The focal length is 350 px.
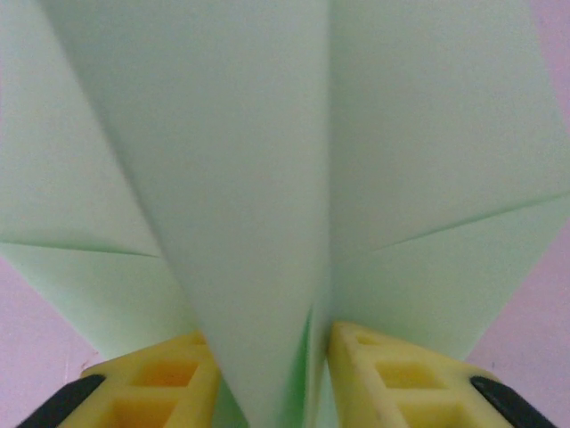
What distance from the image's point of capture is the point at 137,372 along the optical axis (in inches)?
2.64

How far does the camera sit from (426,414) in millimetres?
59

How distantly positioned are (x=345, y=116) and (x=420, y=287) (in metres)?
0.048

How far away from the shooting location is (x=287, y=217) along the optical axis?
0.087m

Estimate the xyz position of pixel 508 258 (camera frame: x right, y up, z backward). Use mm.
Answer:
(57, -11, -88)

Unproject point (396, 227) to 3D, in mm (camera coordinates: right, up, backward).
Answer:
(29, -4, -90)

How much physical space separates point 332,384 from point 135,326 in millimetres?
59

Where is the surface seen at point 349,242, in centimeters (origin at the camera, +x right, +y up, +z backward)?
(1.7, -0.7, -9.2)

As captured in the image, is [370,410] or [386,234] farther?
[386,234]

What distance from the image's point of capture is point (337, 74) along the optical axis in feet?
0.279

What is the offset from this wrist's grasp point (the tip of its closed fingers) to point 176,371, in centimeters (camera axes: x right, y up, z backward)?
(-2.4, 0.1, 2.1)

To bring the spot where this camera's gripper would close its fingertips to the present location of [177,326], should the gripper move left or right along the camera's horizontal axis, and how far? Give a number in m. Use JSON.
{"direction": "left", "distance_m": 0.032}

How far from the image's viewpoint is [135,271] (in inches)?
3.89

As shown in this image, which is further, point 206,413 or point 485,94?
point 485,94

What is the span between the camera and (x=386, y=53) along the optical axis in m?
0.083

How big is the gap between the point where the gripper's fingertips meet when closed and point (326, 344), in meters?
0.011

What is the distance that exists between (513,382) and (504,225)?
0.044 meters

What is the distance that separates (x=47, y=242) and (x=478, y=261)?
123mm

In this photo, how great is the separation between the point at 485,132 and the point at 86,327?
4.99 inches

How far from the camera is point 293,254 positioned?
0.287 ft

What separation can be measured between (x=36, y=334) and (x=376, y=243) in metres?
0.114

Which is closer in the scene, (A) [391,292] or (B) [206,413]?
(B) [206,413]

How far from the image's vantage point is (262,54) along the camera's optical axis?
0.082m

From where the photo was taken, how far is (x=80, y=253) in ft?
0.339
